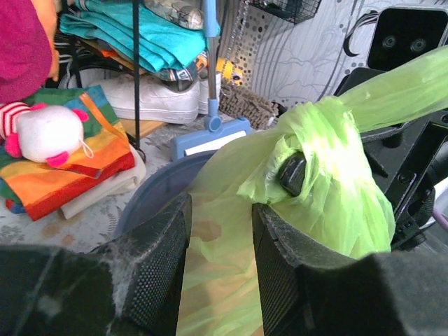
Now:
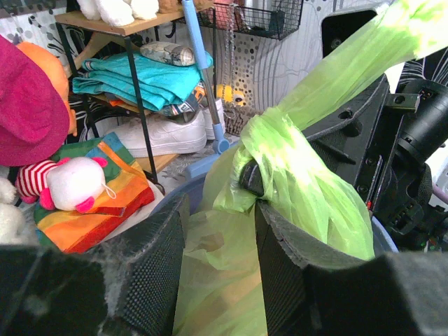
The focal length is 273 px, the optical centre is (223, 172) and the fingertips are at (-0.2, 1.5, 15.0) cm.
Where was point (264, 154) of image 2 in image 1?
[315, 151]
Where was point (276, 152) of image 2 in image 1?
[327, 151]
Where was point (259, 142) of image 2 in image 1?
[311, 135]
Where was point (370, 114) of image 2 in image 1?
[415, 127]
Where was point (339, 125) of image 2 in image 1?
[386, 133]
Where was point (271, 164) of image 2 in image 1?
[318, 165]
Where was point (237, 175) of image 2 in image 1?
[277, 167]
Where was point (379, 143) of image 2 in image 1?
[415, 159]
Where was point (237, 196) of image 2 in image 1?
[270, 191]
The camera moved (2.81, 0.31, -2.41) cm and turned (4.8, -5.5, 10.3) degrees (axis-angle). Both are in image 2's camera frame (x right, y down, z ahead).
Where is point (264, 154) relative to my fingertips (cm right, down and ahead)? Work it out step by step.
Same point in image 1: (315, 151)
Lens distortion: small
With the camera's turn undone = (315, 151) rotated by (-4.8, 5.5, -10.3) degrees = (341, 154)
Parallax in x = 341 - 264 = 77 px
Pixels from centre = 341 - 223 = 118 px
Depth = (focal length * move right - pixels from centre * move ahead) / parallax = (273 * 2.81 - 118 * (-2.41)) / 77 = (767.13 - (-284.38)) / 77 = 1051.51 / 77 = 13.7 cm
Right of the camera = (x - centre x) * depth / focal length = (264 - 223) * 13.7 / 273 = 2.1 cm
Down from the camera = (y - centre y) * depth / focal length = (154 - 172) * 13.7 / 273 = -0.9 cm
From the fingertips = (right, down, depth) - fingertips = (2.1, -0.9, 13.7) - (-0.2, 1.5, 15.0) = (2.3, -2.4, -1.3) cm
Between the fingers? no
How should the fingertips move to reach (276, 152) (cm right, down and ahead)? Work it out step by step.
Same point in image 1: (327, 151)
Lens distortion: small
With the camera's turn undone = (327, 151) rotated by (-4.8, 5.5, -10.3) degrees = (354, 152)
Parallax in x = 354 - 276 = 78 px
Pixels from centre = 354 - 223 = 131 px
Depth = (focal length * move right - pixels from centre * move ahead) / parallax = (273 * 2.81 - 131 * (-2.41)) / 78 = (767.13 - (-315.71)) / 78 = 1082.84 / 78 = 13.9 cm
Right of the camera = (x - centre x) * depth / focal length = (276 - 223) * 13.9 / 273 = 2.7 cm
Down from the camera = (y - centre y) * depth / focal length = (152 - 172) * 13.9 / 273 = -1.0 cm
From the fingertips = (right, down, depth) - fingertips = (2.7, -1.0, 13.9) - (-0.2, 1.5, 15.0) = (2.9, -2.5, -1.1) cm
Between the fingers? no
